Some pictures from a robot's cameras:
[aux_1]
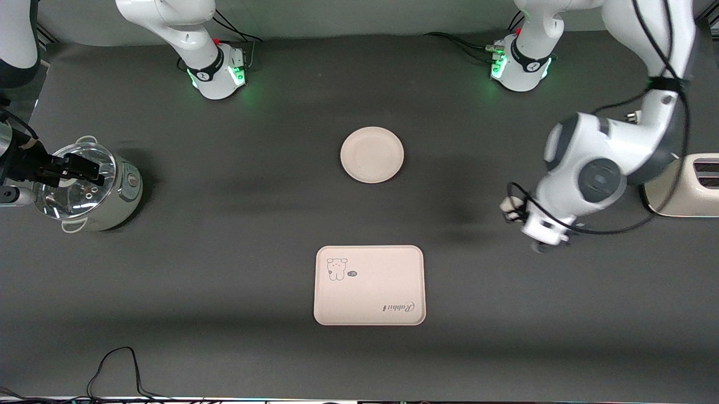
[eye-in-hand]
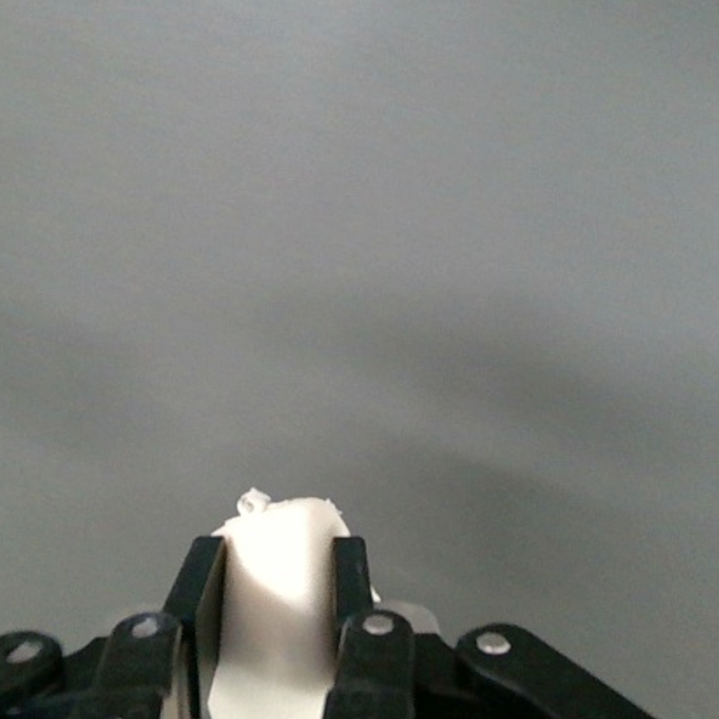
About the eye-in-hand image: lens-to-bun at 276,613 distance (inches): 5.7
